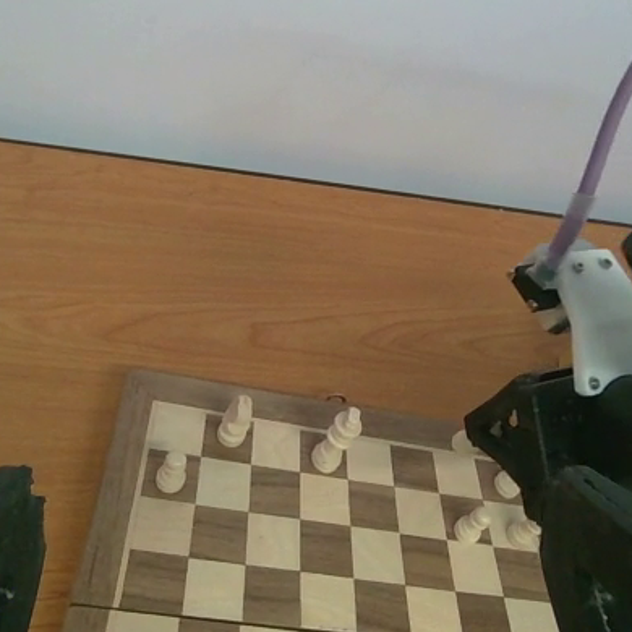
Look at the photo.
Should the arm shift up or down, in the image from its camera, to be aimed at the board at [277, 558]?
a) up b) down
b
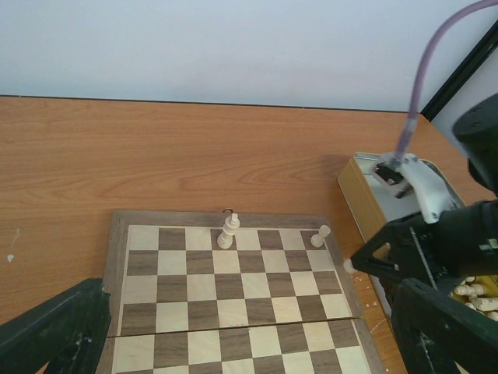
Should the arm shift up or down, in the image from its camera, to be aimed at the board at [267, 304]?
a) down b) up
a
